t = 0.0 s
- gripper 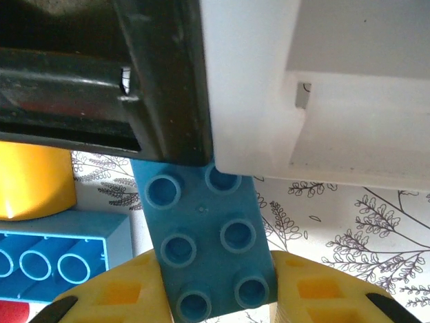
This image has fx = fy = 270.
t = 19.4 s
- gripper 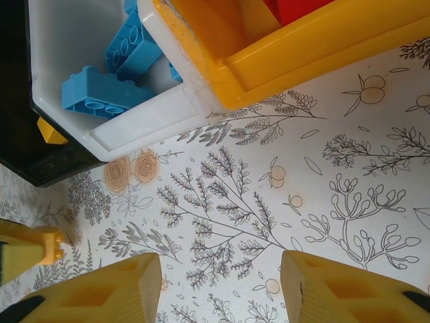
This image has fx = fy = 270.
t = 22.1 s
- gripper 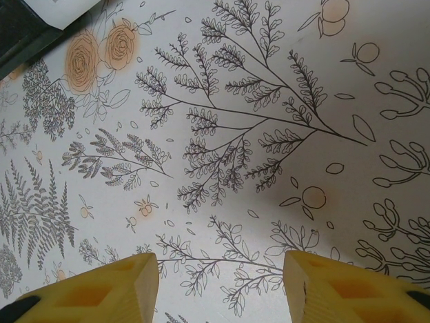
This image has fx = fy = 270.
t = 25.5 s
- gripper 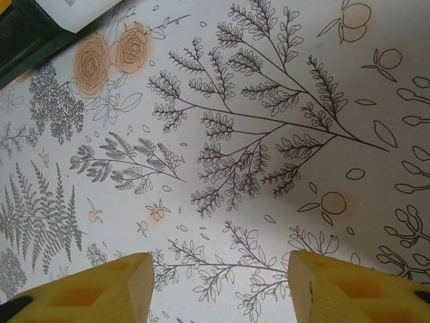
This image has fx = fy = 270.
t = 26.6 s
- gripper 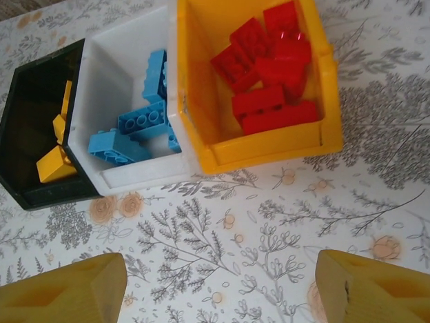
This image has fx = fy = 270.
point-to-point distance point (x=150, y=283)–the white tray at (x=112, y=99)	0.209m
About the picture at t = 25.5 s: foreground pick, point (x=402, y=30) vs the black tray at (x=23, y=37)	point (x=402, y=30)
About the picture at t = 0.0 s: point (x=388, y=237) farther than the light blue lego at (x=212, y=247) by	0.029m
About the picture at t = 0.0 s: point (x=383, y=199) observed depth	0.101m
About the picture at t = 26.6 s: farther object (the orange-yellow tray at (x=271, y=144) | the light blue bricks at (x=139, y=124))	the light blue bricks
